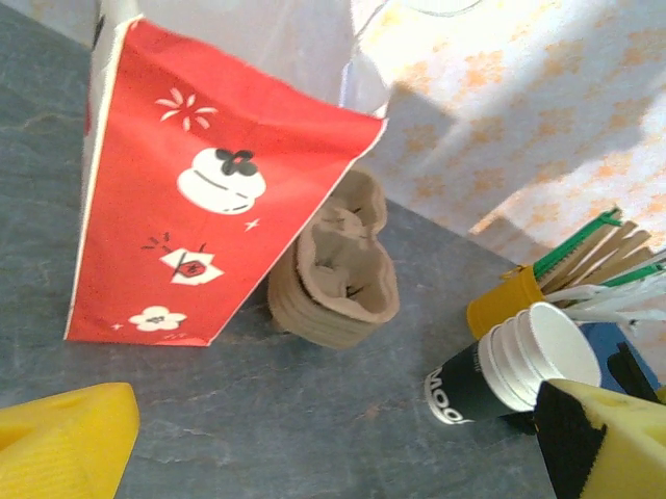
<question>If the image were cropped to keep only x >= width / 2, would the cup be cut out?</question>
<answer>No.</answer>
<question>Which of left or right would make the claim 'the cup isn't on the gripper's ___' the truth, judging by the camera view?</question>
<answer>Left.</answer>
